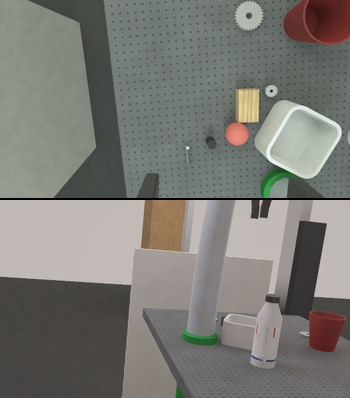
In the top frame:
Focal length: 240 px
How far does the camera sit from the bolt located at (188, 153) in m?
0.470 m
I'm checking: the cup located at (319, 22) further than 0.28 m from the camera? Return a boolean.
True
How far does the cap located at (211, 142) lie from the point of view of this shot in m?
0.449 m
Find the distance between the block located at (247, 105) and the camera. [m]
0.442 m
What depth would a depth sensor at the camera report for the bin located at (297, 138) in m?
0.475 m
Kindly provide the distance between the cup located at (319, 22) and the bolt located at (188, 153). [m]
0.347 m
